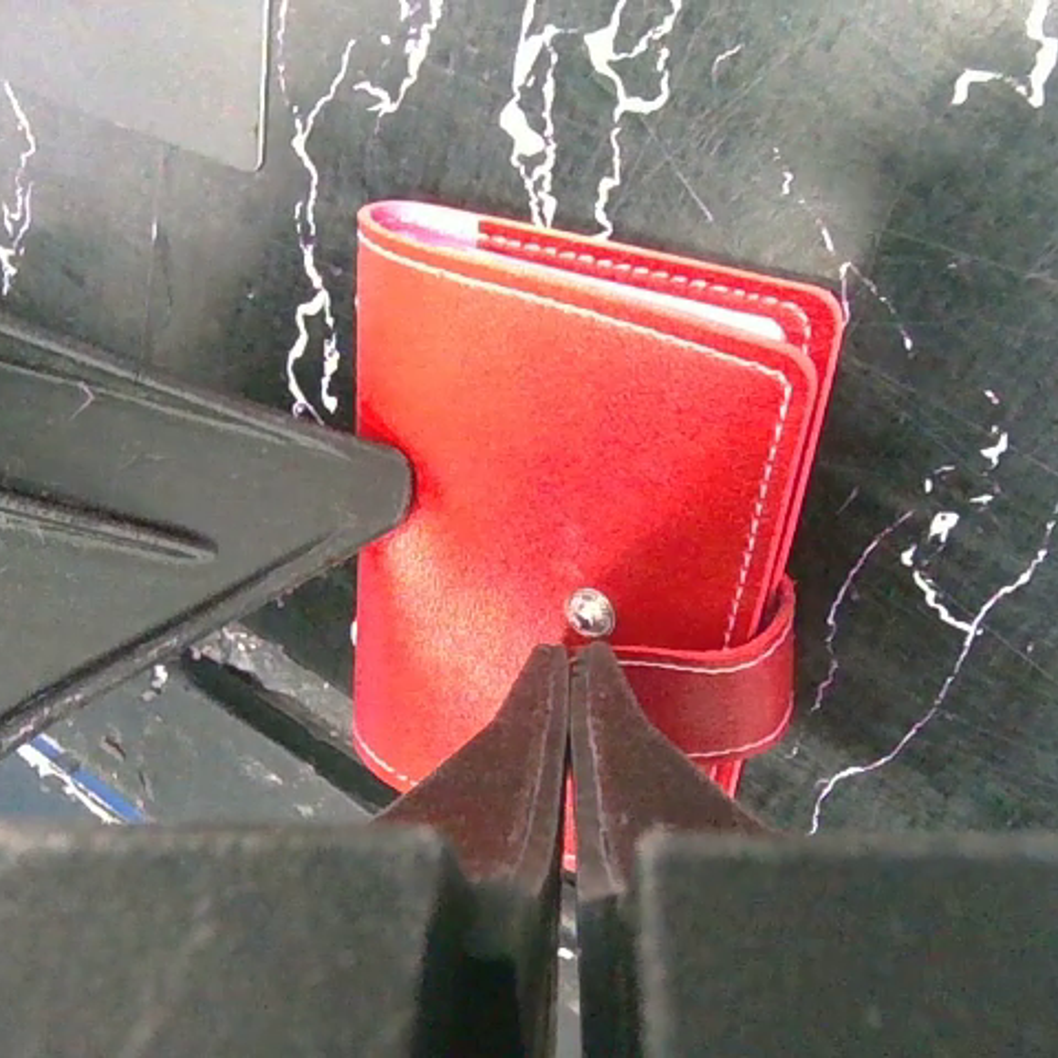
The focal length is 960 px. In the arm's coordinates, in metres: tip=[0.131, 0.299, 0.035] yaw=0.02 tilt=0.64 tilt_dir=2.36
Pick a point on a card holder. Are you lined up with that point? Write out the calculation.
Card holder: at (598, 375)
Where the gripper would land if it went straight down: (632, 598)
Gap right in the picture ~ 0.000 m
Gap up in the picture ~ 0.044 m
Picture right, in the arm's axes = (cos(yaw), sin(yaw)) = (cos(0.02), sin(0.02)) = (1.000, 0.020)
Picture up, in the arm's axes = (-sin(yaw), cos(yaw)) = (-0.020, 1.000)
Move = gap right * picture right + gap up * picture up = 0.000 * (1.000, 0.020) + 0.044 * (-0.020, 1.000) = (-0.001, 0.044) m
Target = tip + move = (0.131, 0.299) + (-0.001, 0.044) = (0.130, 0.343) m
Length of the move = sqrt((-0.001)**2 + 0.044**2) = 0.044 m
Lined up (within 0.02 m)? 0.044 >= 0.02, so no
